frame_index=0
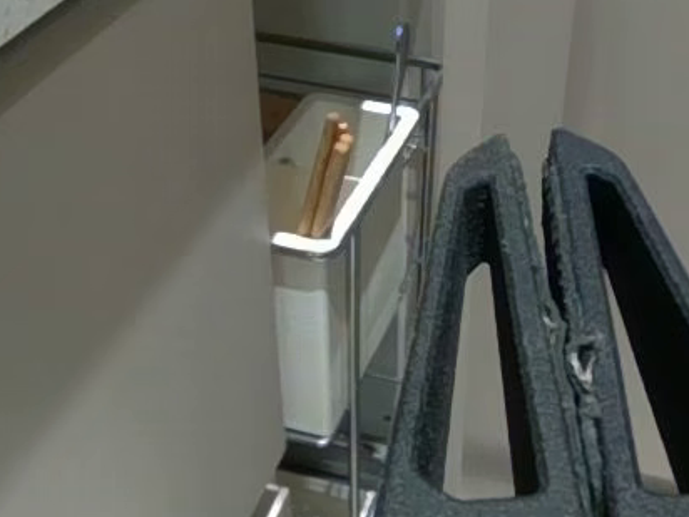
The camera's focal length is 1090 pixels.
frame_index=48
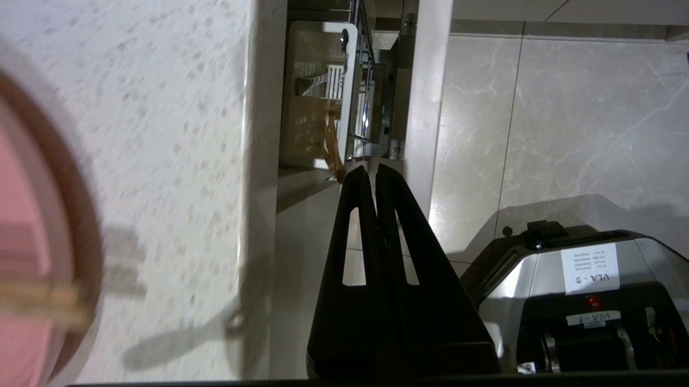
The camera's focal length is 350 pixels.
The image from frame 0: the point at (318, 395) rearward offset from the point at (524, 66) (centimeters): 10
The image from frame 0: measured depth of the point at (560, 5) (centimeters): 66
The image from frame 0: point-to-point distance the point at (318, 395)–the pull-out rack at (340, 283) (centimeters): 7
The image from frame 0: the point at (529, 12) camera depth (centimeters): 54
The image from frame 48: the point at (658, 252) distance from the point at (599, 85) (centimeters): 42
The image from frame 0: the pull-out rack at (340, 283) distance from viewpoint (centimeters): 64
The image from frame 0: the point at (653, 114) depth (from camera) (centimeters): 84
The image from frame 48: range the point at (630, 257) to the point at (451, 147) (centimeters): 45
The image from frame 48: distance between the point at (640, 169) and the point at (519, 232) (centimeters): 32
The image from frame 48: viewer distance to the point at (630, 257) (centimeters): 66
